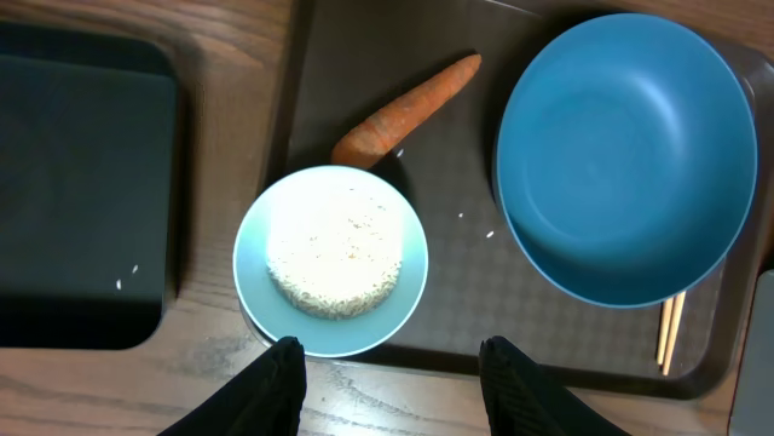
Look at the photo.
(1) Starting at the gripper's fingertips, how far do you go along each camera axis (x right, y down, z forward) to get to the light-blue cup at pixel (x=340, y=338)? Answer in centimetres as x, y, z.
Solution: -3.2, 4.6, 16.7
